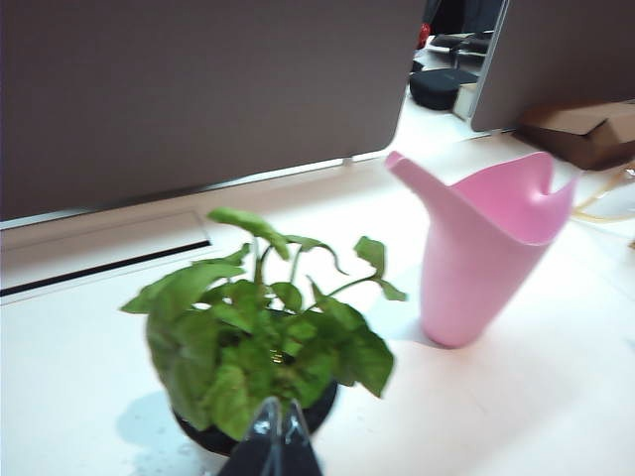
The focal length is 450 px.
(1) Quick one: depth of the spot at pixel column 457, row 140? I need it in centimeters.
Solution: Close to 103 centimeters.
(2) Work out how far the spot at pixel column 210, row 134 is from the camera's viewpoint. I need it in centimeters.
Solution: The spot at pixel column 210, row 134 sits about 70 centimeters away.
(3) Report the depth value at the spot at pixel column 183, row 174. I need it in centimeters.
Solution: Depth: 72 centimeters.
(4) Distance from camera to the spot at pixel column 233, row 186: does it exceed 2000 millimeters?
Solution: No
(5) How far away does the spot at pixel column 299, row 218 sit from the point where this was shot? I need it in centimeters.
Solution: Somewhere near 74 centimeters.
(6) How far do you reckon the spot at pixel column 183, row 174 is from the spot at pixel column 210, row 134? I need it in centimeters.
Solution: Roughly 8 centimeters in a straight line.
